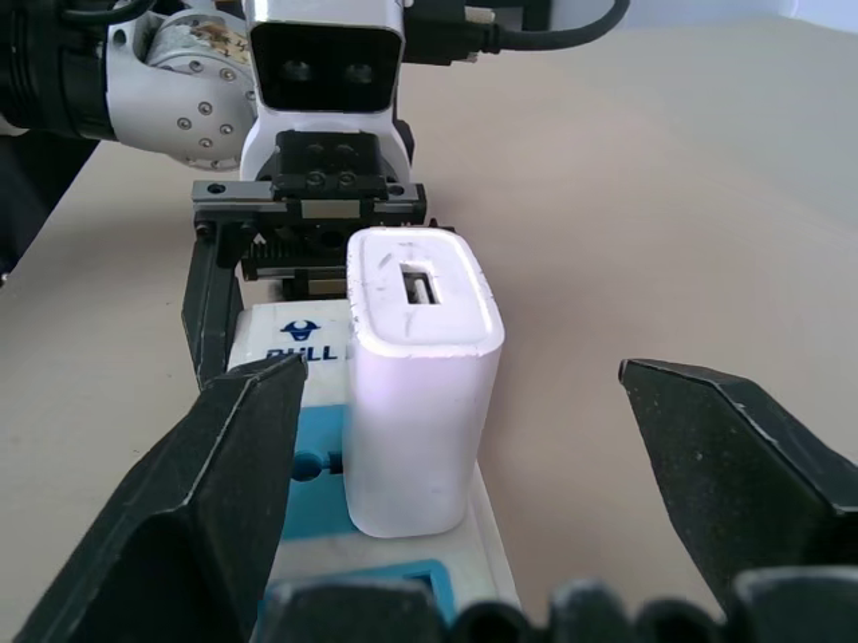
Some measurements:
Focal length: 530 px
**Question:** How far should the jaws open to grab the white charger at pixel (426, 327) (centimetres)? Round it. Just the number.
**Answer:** 2

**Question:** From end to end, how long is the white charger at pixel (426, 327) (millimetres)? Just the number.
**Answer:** 62

